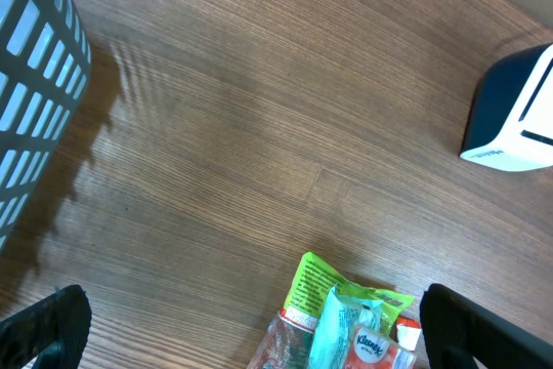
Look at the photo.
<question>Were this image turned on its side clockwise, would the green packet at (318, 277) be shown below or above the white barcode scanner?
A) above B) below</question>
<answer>A</answer>
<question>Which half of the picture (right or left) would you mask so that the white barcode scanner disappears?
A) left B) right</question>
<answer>B</answer>
